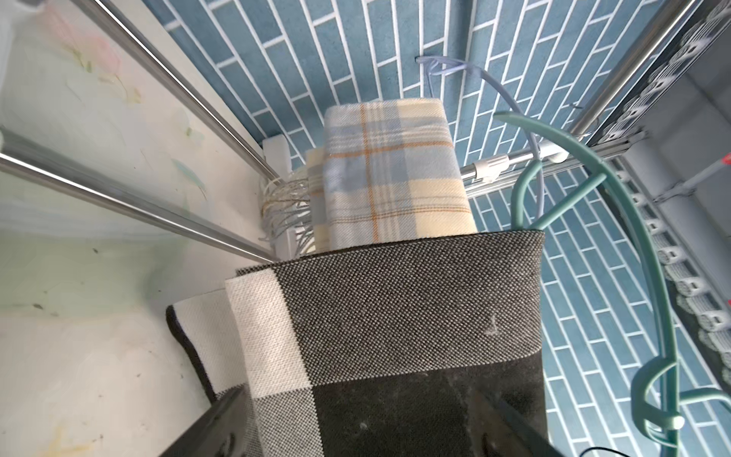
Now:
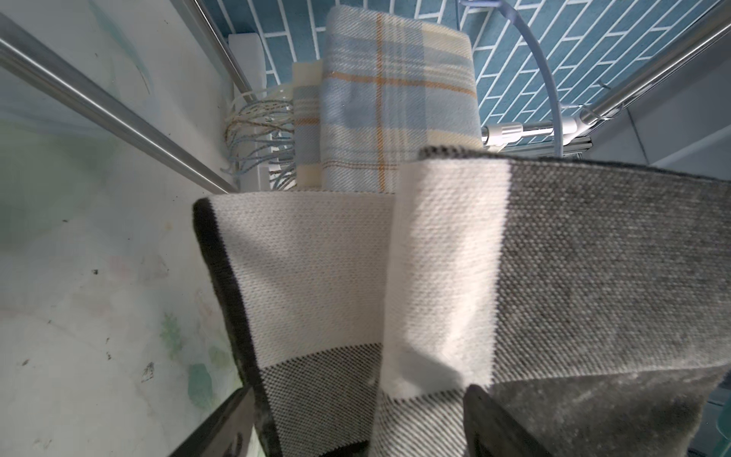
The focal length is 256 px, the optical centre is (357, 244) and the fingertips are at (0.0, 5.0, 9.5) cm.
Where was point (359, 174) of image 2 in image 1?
[356, 226]
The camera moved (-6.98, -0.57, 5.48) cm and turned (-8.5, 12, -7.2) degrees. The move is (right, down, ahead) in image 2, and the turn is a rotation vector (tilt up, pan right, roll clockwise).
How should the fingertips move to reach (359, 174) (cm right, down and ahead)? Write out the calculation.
Match in image 1: (356, 226)
Lens distortion: small
With the camera's turn undone = (356, 226) rotated by (8.5, -12, 7.2) degrees = (306, 183)
Parallax in x = 306 - 359 = -53 px
Pixels from centre = 306 - 357 = -51 px
Depth = (focal length × move right - pixels from centre × move ahead) / parallax = (256 × (-6.98) - (-51) × 5.48) / (-53) = (-1786.88 - (-279.48)) / (-53) = -1507.4 / (-53) = 28.4 cm
Right of the camera ≈ 0.2 cm
Down from the camera ≈ -7.3 cm
From the fingertips = (right, down, depth) - fingertips = (0.2, -7.3, 28.4) - (0.0, 5.0, 9.5) = (0.2, -12.3, 18.9) cm
Would the fingertips close on that exact spot? no
